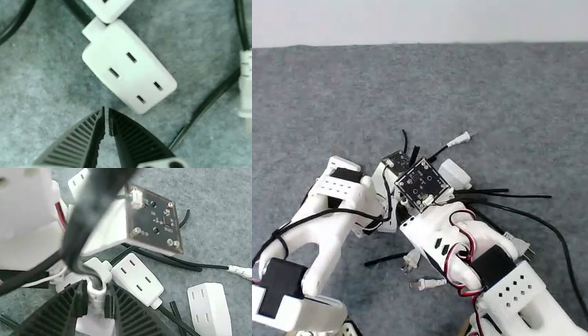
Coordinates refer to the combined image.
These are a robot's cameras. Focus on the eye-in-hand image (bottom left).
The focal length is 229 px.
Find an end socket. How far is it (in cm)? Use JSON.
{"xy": [206, 312], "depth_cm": 21.0}
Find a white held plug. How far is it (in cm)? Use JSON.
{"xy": [96, 297], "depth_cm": 12.2}
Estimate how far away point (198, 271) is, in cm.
25.1
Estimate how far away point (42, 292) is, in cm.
22.4
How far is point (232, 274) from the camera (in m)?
0.26
